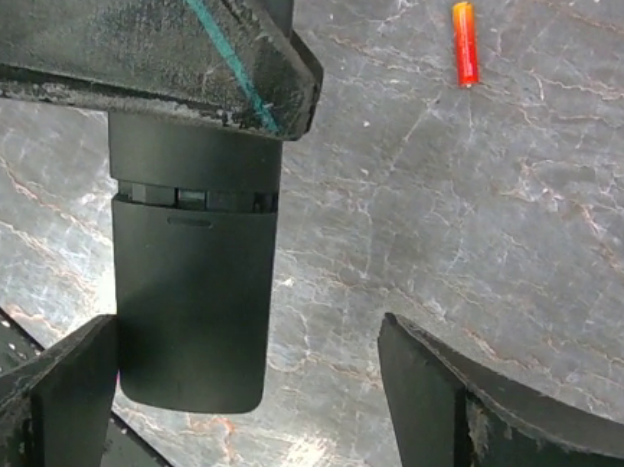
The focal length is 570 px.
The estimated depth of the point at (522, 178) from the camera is 31.2 cm.
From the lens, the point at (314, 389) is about 31.0 cm away.
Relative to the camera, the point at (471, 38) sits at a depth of 30.7 cm.
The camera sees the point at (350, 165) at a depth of 31.5 cm.
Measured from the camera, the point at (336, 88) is 31.7 cm away.
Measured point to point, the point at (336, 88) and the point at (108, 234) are 15.3 cm apart.
